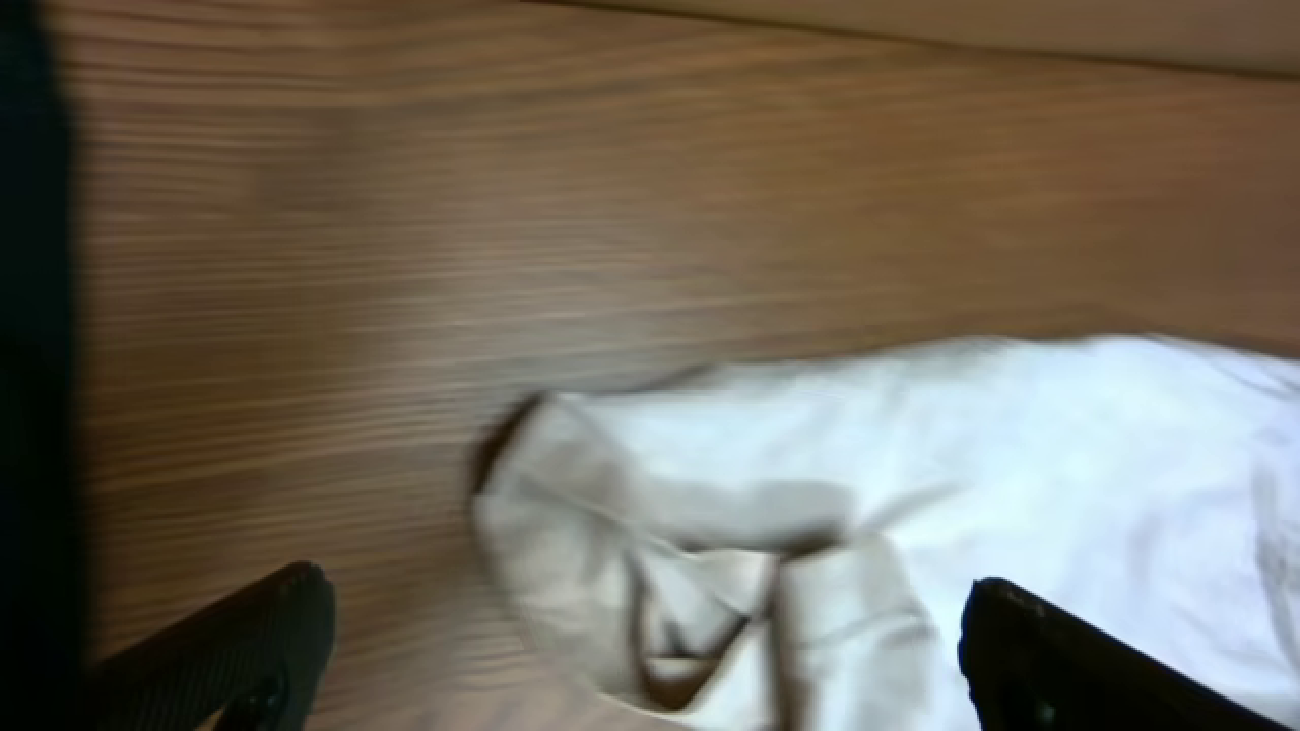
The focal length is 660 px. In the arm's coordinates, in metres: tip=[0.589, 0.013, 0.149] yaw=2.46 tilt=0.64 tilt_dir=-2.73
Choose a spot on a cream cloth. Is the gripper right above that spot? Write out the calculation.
Cream cloth: pixel (746, 520)
Spot straight below the gripper: (513, 499)
Error right in the image ≈ 0.093 m
Error up in the image ≈ -0.010 m
Image right, in the arm's axes = (cos(yaw), sin(yaw)) = (cos(2.46), sin(2.46)) = (-0.777, 0.630)
Image up, in the arm's axes = (-sin(yaw), cos(yaw)) = (-0.630, -0.777)
Move = error right * image right + error up * image up = 0.093 * (-0.777, 0.630) + (-0.010) * (-0.630, -0.777) = (-0.066, 0.066) m
Target = tip + move = (0.589, 0.013) + (-0.066, 0.066) = (0.523, 0.079) m
Length of the move = sqrt((-0.066)^2 + 0.066^2) = 0.093 m
Lined up (within 0.02 m)? 0.093 >= 0.02, so no
